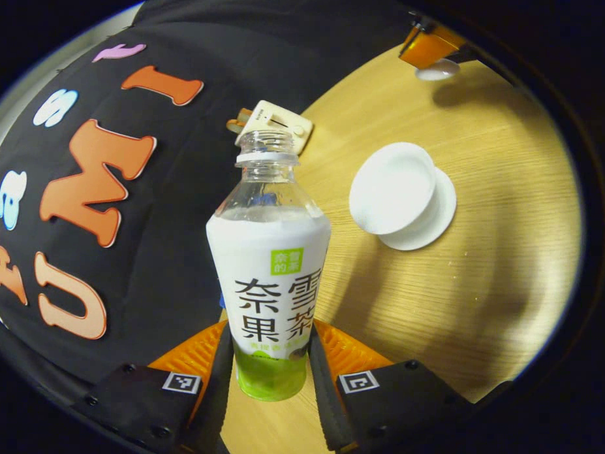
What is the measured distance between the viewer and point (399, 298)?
0.520 feet

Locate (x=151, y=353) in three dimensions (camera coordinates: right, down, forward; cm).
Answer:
(-47.4, 47.4, 42.5)

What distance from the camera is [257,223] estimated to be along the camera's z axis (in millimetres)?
75

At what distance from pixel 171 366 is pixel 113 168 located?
2.158ft

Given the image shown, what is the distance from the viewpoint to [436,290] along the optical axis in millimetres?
134

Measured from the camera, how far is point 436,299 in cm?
13.0

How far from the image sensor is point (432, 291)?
136mm

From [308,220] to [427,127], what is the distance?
0.23m

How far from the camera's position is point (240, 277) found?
0.08m

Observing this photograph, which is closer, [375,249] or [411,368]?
[411,368]

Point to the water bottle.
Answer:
[268,275]

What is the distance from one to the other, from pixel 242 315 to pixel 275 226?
0.05 m

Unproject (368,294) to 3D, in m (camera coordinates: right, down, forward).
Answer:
(0.067, 0.074, 0.189)

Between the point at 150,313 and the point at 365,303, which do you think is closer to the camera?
the point at 365,303

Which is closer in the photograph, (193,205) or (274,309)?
(274,309)

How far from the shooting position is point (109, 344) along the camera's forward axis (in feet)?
1.12

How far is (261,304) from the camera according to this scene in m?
0.08

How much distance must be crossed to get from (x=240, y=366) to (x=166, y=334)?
597 millimetres
